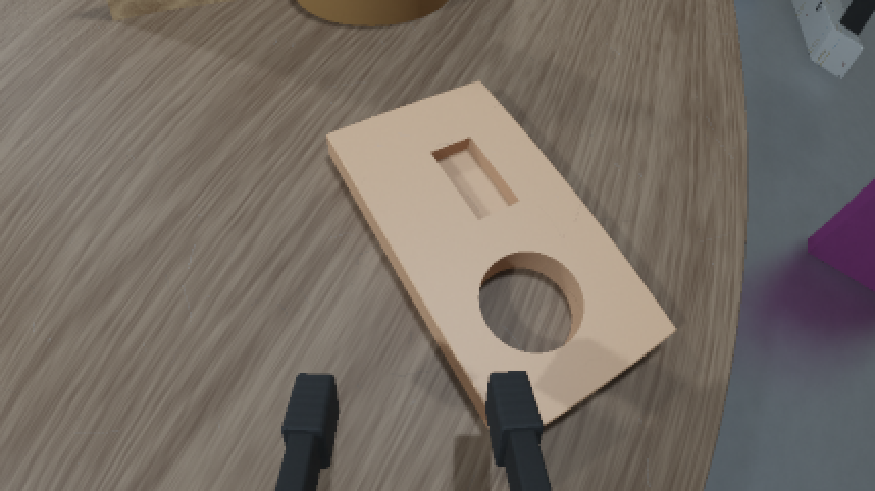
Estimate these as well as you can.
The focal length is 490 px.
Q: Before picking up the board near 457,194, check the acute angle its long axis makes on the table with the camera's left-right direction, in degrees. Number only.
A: 60
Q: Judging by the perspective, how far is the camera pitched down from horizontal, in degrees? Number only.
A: 61
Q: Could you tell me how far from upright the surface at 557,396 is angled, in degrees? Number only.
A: 90
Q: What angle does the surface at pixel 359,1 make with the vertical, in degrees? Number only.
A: 0
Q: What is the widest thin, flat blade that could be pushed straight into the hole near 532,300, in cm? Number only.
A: 4
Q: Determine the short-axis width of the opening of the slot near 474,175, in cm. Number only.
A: 2
